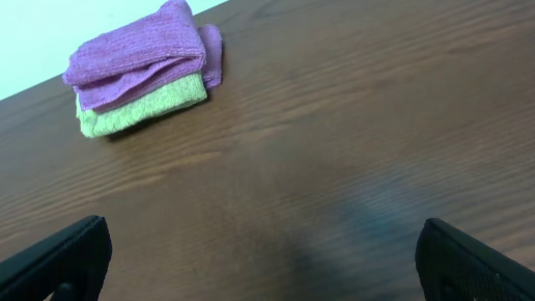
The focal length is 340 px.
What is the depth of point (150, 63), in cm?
35.6
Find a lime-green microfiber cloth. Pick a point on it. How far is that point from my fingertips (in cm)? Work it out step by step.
Where the fingertips would meet: pixel (256, 234), depth ≈ 9.5 cm
Lime-green microfiber cloth: pixel (181, 92), depth ≈ 37.6 cm
Forward = object depth - fingertip depth = 37.6 - 9.5 = 28.1 cm
Right of the fingertips ≈ -8.6 cm
Down from the fingertips ≈ -5.8 cm
Straight-line distance = √(forward² + right² + down²) = √(28.1² + (-8.6)² + (-5.8)²) = 30.0 cm
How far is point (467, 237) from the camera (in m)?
0.08
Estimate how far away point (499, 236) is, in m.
0.20
